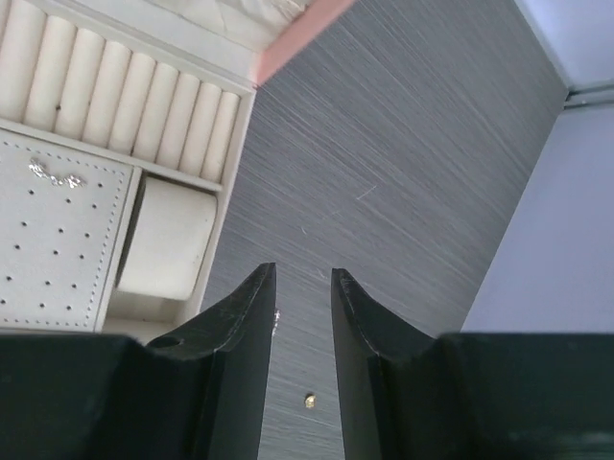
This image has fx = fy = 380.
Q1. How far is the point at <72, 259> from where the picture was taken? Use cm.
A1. 19.8cm.

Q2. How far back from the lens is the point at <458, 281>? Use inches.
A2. 18.8in.

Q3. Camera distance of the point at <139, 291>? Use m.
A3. 0.223m.

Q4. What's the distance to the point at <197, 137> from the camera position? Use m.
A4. 0.229m.

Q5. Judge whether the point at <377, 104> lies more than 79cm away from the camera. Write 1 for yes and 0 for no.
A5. 0

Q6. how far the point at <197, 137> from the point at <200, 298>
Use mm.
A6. 98mm.

